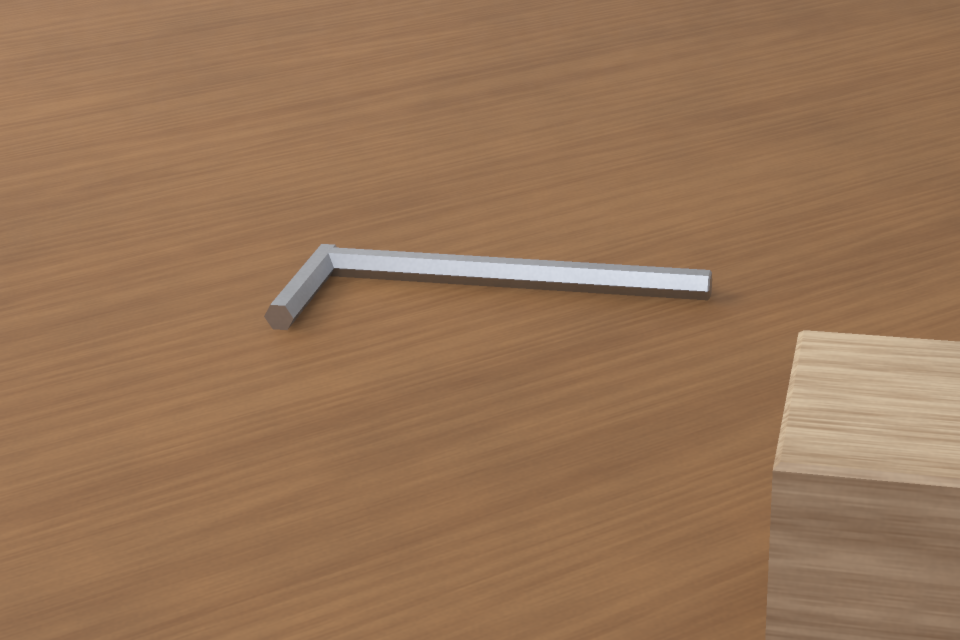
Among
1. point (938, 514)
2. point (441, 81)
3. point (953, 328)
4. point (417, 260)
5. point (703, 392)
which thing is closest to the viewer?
point (938, 514)

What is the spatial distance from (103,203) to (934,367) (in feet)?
0.77

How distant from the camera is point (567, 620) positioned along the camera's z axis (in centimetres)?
24.5

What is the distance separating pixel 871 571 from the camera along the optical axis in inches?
8.83

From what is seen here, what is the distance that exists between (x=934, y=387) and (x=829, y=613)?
1.45 inches

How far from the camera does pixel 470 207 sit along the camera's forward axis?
15.76 inches

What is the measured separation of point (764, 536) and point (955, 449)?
0.05 meters

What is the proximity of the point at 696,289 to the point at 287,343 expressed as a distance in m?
0.09

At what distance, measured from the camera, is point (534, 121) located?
18.04 inches

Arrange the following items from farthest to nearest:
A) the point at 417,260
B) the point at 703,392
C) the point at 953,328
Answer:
the point at 417,260, the point at 953,328, the point at 703,392

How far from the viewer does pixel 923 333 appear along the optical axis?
0.33m

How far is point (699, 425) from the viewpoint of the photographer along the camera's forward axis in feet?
0.98

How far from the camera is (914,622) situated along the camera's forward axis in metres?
0.23

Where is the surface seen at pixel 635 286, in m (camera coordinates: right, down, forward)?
(0.033, -0.007, 0.347)

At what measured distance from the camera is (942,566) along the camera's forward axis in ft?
0.73

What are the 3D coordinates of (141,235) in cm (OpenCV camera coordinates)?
(-8.0, -2.0, 39.2)

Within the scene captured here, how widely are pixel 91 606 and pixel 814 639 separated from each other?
108mm

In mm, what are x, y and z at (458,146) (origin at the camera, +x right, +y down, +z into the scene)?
(-6, -46, 441)

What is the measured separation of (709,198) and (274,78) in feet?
0.54

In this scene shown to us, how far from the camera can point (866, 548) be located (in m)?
0.22

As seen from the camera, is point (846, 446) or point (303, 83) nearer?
point (846, 446)

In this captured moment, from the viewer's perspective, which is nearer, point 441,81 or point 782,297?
point 782,297

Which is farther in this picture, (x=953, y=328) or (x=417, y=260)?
(x=417, y=260)
